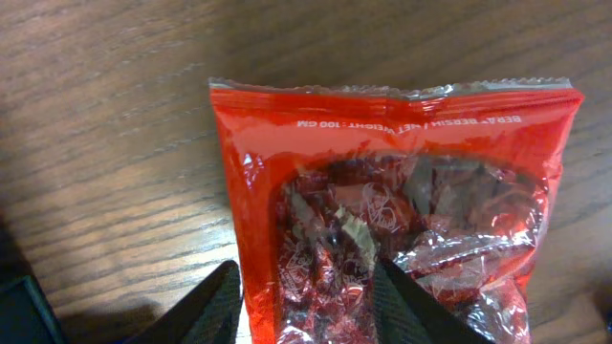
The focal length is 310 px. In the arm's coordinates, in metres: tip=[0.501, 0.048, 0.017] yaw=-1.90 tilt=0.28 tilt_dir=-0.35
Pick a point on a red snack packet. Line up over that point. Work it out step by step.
Red snack packet: at (408, 177)
Where the gripper would land: (302, 284)
Offset right in the image ≈ 0.032 m
Offset up in the image ≈ 0.032 m
Image right, in the arm's axes = (cos(yaw), sin(yaw)) = (cos(-1.90), sin(-1.90)) = (-0.323, -0.946)
Image up, in the arm's axes = (-sin(yaw), cos(yaw)) = (0.946, -0.323)
Move = offset right × image right + offset up × image up = 0.032 × (-0.323, -0.946) + 0.032 × (0.946, -0.323) = (0.020, -0.041) m
Goal = tip + move = (0.501, 0.048) + (0.020, -0.041) = (0.521, 0.007) m
Distance to move = √(0.020² + (-0.041)²) = 0.046 m
Lined up before the move (within 0.02 m)? 0.046 ≥ 0.02, so no
